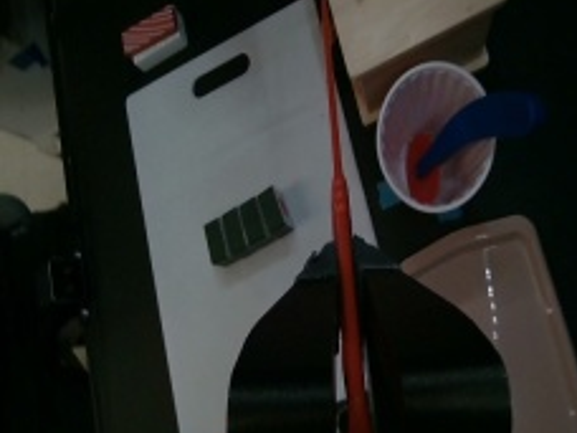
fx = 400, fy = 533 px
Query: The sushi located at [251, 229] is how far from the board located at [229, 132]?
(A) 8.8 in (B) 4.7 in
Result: B
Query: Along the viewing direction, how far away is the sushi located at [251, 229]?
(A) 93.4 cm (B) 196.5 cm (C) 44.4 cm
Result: C
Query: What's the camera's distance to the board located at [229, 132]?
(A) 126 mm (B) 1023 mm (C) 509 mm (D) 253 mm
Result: C
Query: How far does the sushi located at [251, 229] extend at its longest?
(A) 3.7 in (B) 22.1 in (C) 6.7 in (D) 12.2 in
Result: A
